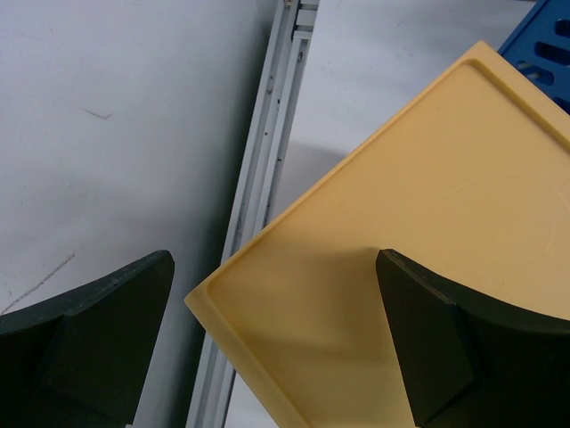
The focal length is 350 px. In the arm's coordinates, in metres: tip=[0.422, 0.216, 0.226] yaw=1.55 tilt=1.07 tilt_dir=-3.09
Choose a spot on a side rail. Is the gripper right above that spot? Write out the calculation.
Side rail: at (263, 187)
Where the gripper would land: (277, 258)
Offset right in the picture ≈ -0.056 m
Offset up in the picture ≈ 0.100 m
Picture right, in the arm's axes = (cos(yaw), sin(yaw)) = (cos(1.55), sin(1.55)) = (0.021, 1.000)
Picture up, in the arm's axes = (-sin(yaw), cos(yaw)) = (-1.000, 0.021)
Move = offset right × picture right + offset up × picture up = -0.056 × (0.021, 1.000) + 0.100 × (-1.000, 0.021) = (-0.101, -0.054) m
Target = tip + move = (0.422, 0.216) + (-0.101, -0.054) = (0.321, 0.162) m
Length of the move = √((-0.101)² + (-0.054)²) = 0.115 m
Lined up (within 0.02 m)? 0.115 ≥ 0.02, so no
